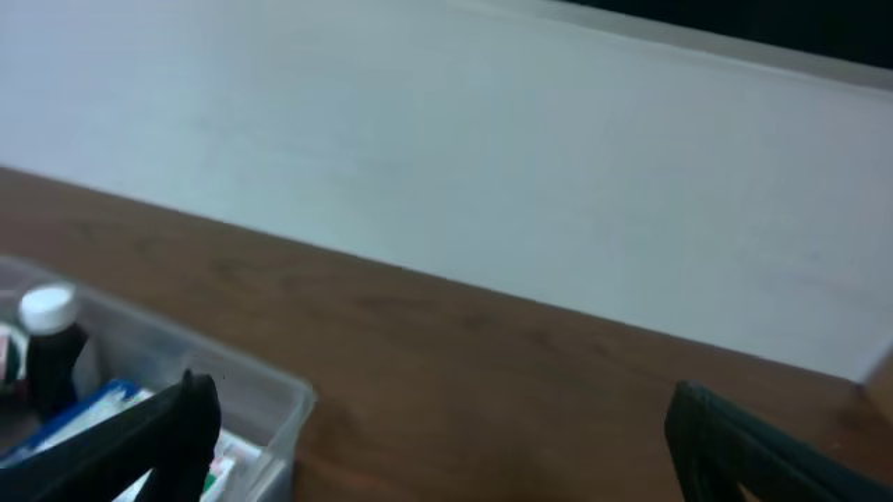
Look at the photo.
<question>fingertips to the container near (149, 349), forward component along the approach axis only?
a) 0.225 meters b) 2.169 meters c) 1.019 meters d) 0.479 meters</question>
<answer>a</answer>
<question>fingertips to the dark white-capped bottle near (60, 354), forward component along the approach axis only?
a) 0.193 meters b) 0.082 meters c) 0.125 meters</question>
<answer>a</answer>
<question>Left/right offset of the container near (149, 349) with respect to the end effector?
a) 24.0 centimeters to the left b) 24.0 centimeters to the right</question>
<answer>a</answer>
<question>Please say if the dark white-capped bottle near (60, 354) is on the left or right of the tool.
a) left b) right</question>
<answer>a</answer>
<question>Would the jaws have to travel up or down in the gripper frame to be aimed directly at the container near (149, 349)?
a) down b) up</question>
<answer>a</answer>
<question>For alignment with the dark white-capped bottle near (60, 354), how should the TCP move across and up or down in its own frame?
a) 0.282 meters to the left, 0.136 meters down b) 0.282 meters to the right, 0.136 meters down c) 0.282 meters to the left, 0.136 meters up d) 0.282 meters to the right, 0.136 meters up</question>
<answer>a</answer>
